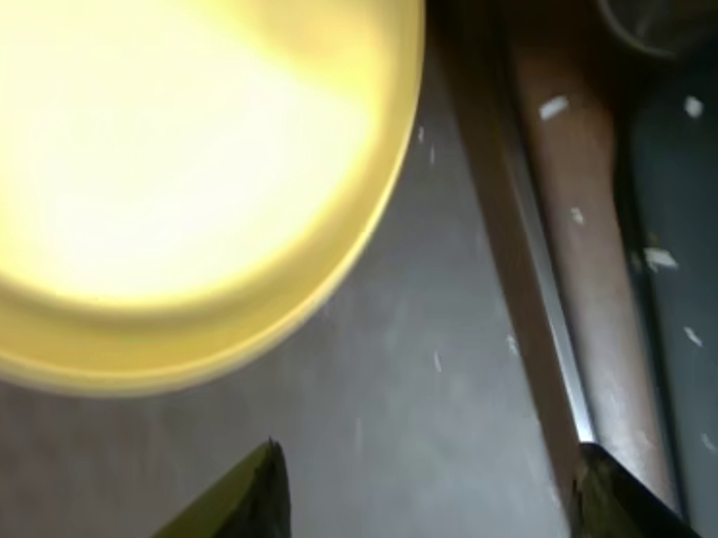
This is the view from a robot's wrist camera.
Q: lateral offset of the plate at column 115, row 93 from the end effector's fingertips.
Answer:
82 mm to the left
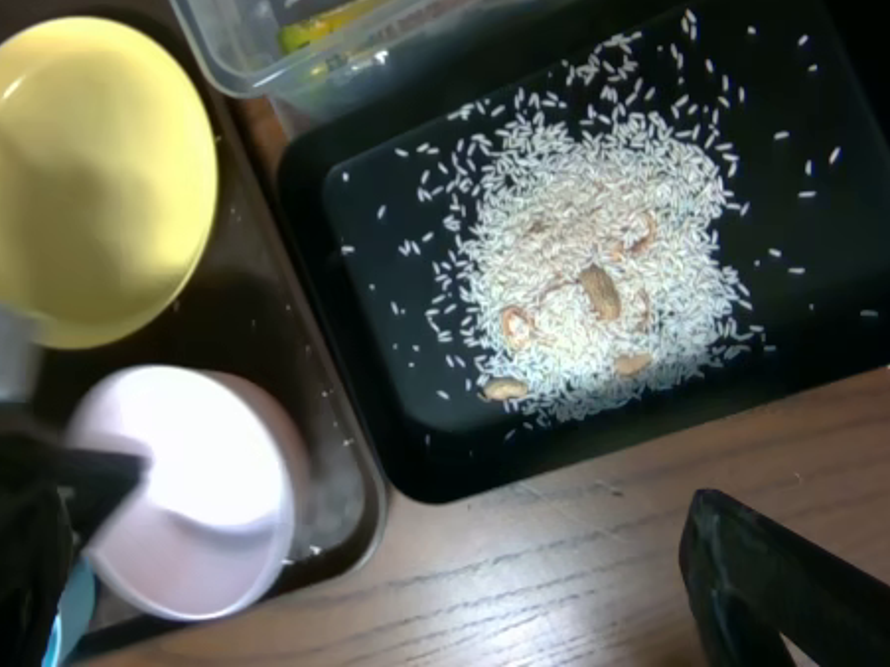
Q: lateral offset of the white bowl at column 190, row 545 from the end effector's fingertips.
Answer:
93 mm to the left
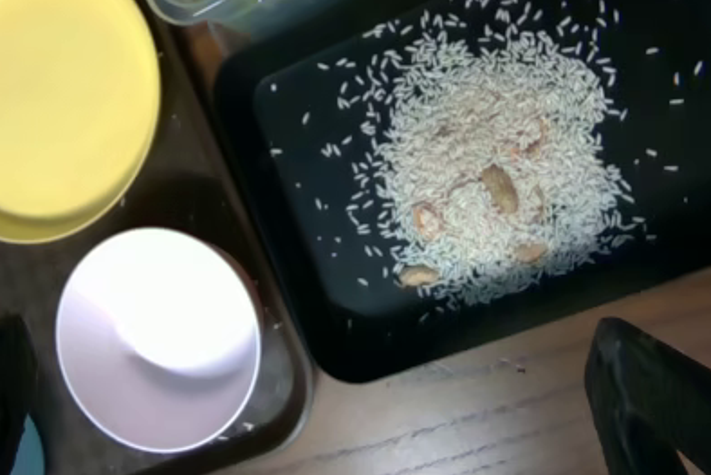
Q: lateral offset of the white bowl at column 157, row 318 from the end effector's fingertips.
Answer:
90 mm to the left
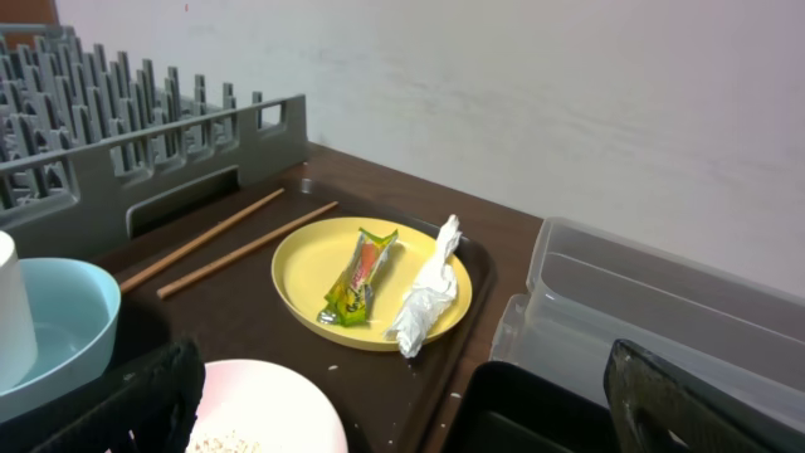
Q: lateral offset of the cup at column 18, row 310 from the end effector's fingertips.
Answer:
212 mm to the left
